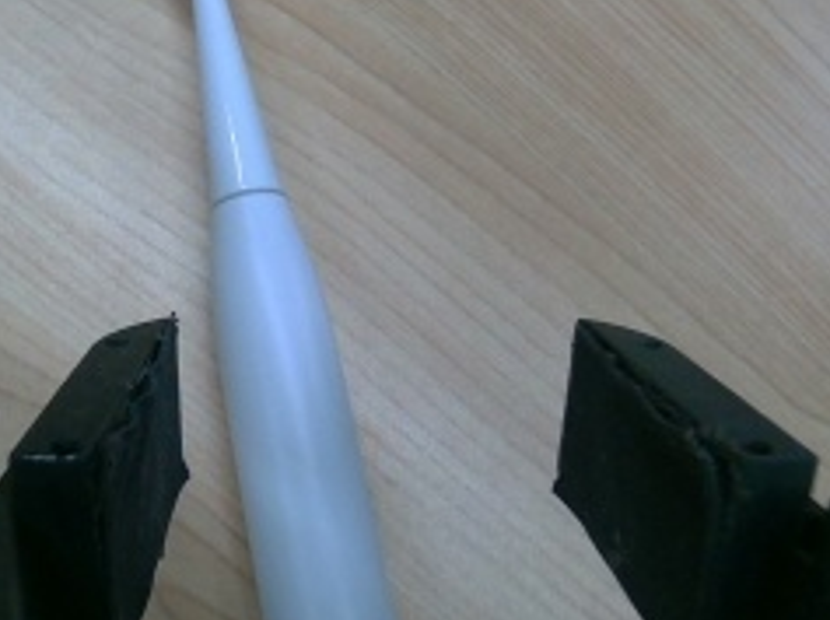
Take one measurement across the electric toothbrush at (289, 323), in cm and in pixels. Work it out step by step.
Real size ≈ 2.3 cm
Endpoints: (219, 338), (329, 316)
Size in the image = √((329 − 219)² + (338 − 316)²) = 112 px
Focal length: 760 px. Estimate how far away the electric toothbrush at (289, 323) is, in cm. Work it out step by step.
Depth = focal length × real size / size in the image = 760 × 2.3 / 112 = 15.6 cm
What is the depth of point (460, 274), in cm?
17.8
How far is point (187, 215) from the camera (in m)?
0.171
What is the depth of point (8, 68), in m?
0.172
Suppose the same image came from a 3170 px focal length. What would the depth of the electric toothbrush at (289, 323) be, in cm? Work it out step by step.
Depth = focal length × real size / size in the image = 3170 × 2.3 / 112 = 65.1 cm
